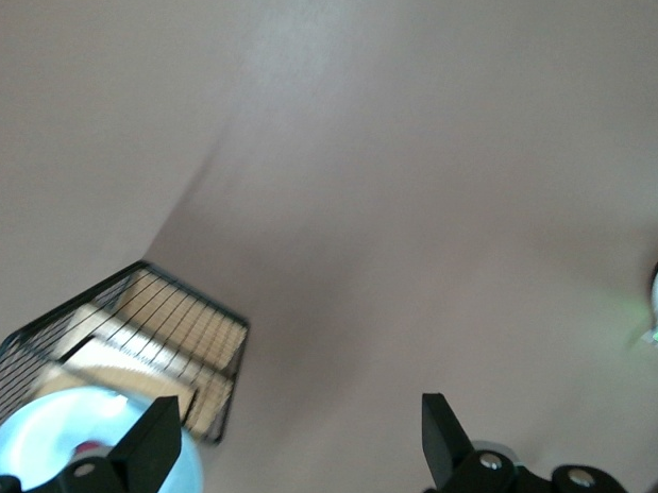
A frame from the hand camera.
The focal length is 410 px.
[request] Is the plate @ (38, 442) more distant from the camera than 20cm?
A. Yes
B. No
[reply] A
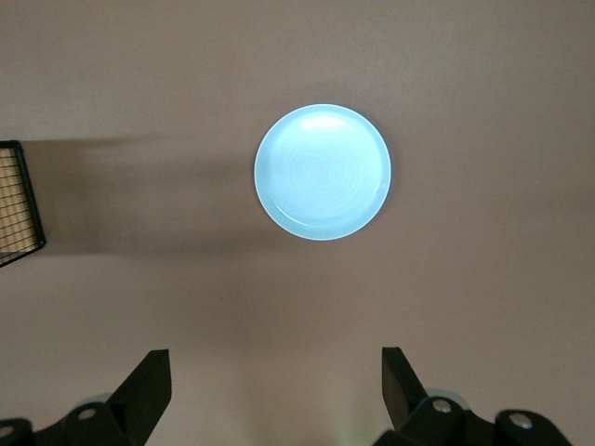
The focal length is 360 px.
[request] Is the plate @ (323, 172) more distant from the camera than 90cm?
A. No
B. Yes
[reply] A
